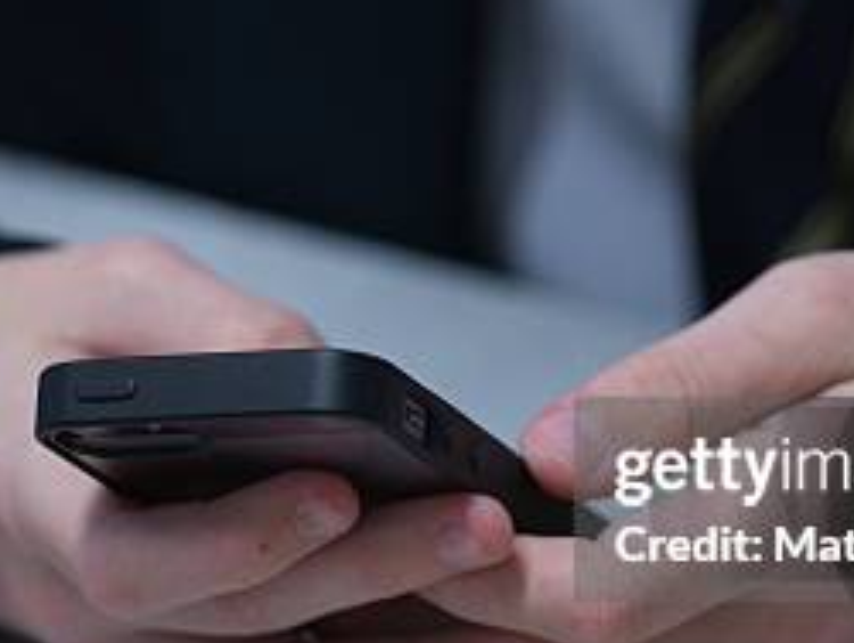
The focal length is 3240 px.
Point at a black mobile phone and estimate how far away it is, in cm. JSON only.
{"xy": [278, 432], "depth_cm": 54.9}
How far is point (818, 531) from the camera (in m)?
0.615
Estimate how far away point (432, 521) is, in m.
0.581
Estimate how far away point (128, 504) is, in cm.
60.4
